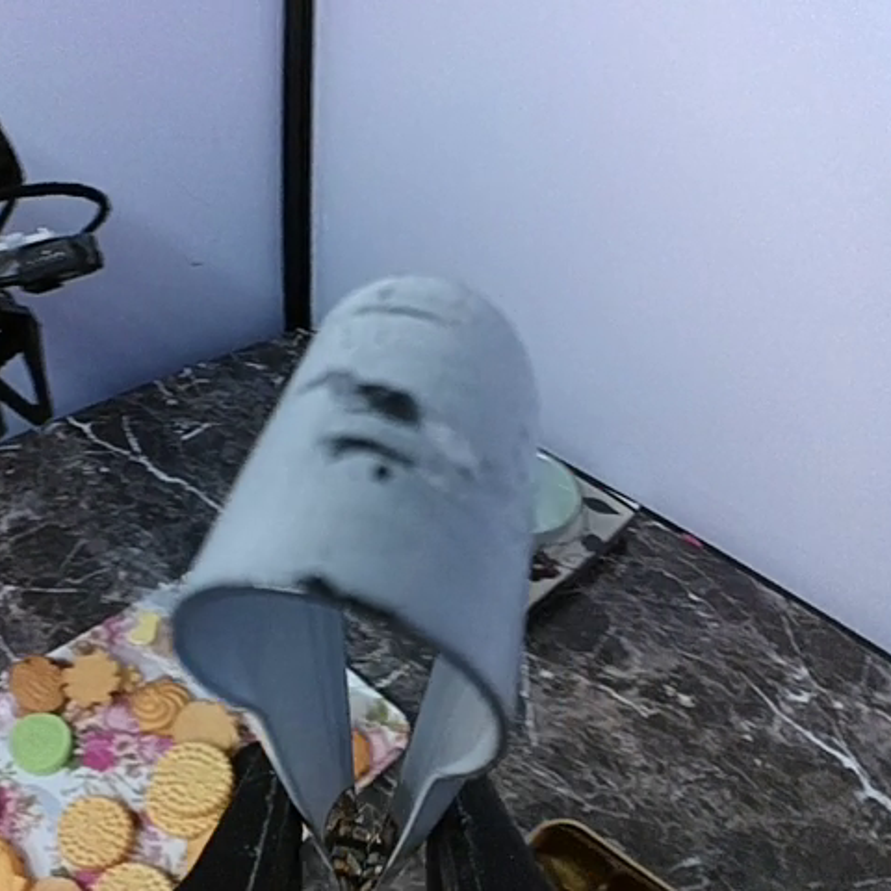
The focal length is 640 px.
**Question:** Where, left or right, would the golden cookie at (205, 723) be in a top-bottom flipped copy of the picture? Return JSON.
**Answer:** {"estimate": "left"}

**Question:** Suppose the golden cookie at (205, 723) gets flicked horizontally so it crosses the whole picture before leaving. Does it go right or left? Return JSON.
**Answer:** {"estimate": "right"}

